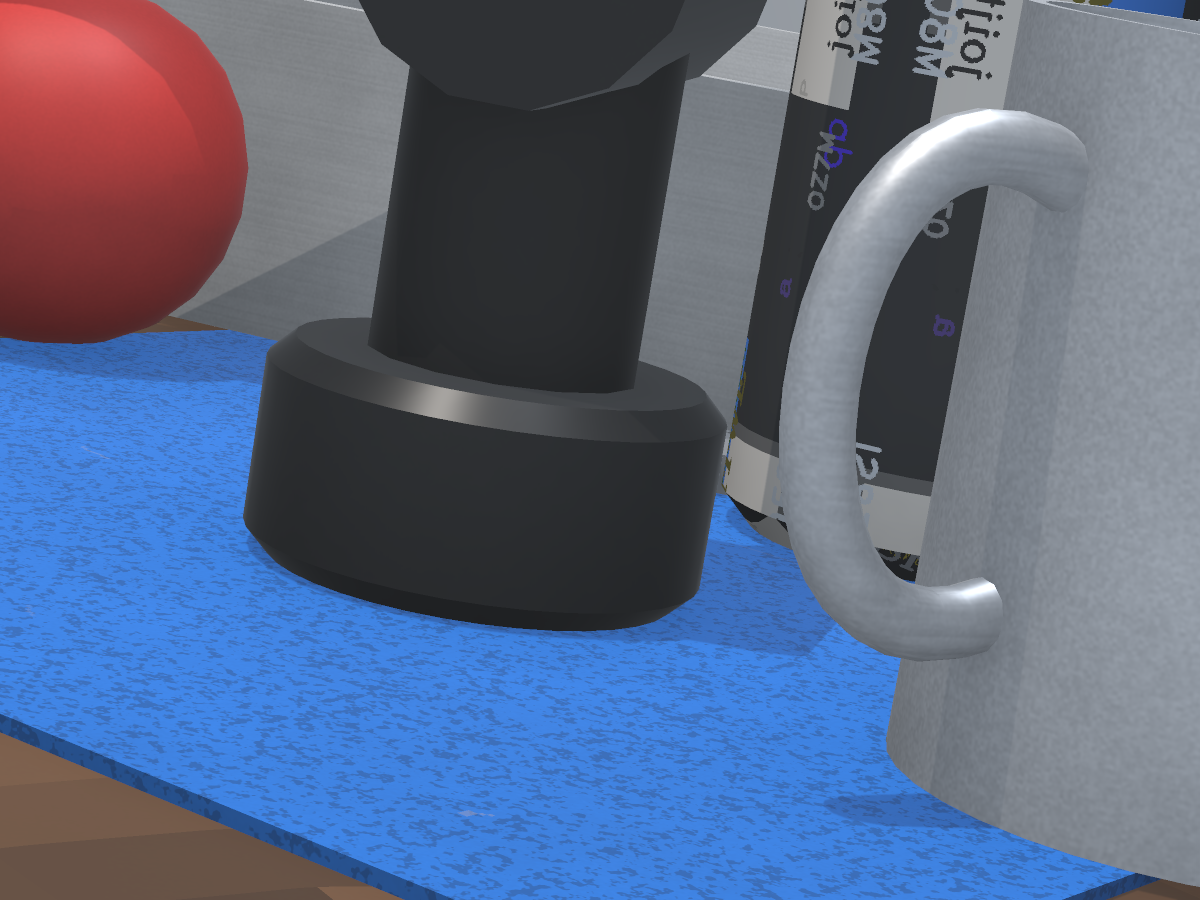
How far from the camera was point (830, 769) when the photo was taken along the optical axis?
438mm

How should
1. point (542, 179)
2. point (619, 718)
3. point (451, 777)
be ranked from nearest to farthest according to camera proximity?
point (451, 777), point (619, 718), point (542, 179)

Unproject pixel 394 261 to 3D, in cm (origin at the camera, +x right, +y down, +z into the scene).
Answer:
(-3.2, -2.9, 49.9)

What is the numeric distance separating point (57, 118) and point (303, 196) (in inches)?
3.71

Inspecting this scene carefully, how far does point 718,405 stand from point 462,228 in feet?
0.625

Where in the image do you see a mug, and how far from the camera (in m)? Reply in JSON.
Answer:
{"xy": [1035, 447], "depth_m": 0.418}

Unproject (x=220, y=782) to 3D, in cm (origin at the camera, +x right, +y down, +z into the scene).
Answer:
(-4.6, 4.0, 38.7)

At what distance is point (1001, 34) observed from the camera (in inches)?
21.41

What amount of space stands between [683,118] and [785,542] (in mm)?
126

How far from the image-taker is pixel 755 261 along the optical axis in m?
0.664

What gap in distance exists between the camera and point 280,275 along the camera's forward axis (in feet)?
2.317

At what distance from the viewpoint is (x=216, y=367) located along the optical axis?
66.4cm

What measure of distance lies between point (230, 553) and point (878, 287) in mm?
145

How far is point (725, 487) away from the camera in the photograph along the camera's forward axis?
0.589m

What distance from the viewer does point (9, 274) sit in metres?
0.625

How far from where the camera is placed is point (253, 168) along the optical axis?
0.706 meters

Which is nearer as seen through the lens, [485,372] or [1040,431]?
[1040,431]

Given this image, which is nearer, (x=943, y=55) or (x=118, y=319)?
(x=943, y=55)
